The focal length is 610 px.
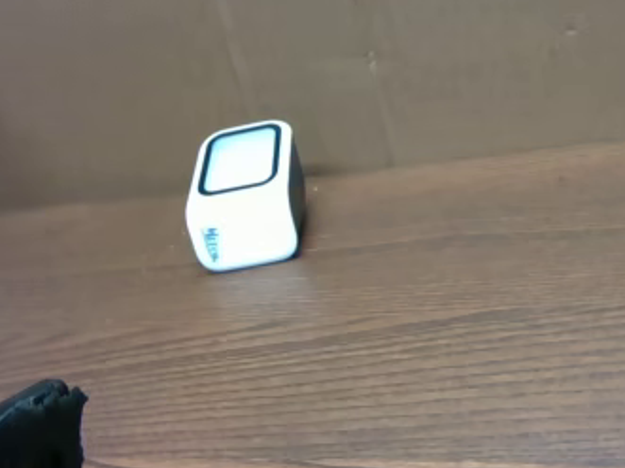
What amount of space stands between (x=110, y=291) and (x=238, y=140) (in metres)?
0.174

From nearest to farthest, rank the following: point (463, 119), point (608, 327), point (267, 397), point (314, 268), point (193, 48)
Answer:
point (608, 327), point (267, 397), point (314, 268), point (463, 119), point (193, 48)

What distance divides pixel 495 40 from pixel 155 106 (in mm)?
381

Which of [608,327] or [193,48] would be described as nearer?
[608,327]

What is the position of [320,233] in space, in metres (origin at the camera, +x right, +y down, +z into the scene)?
(0.008, -0.001, 0.563)

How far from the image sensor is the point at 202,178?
1.817 feet

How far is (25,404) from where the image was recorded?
0.090 m

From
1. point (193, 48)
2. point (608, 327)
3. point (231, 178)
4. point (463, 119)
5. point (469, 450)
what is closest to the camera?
point (469, 450)

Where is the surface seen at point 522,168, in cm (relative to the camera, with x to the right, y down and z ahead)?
(20.0, -6.2, 56.3)

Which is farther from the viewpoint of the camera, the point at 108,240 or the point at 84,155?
the point at 84,155

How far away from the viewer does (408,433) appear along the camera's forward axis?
1.090 feet

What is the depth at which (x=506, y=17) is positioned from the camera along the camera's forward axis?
21.00 inches

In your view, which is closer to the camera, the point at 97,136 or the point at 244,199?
the point at 244,199

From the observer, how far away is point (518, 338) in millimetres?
367

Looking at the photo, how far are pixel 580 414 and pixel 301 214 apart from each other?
0.316 meters

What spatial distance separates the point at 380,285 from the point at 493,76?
250mm

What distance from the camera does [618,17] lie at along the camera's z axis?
0.501m

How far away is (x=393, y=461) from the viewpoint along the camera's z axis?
1.048 ft

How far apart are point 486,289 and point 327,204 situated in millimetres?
230

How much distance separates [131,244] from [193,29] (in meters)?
0.229

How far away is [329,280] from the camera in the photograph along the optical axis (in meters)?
0.487

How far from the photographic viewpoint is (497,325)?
1.262ft

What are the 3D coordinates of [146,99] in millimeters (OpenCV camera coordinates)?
(-183, -152, 706)
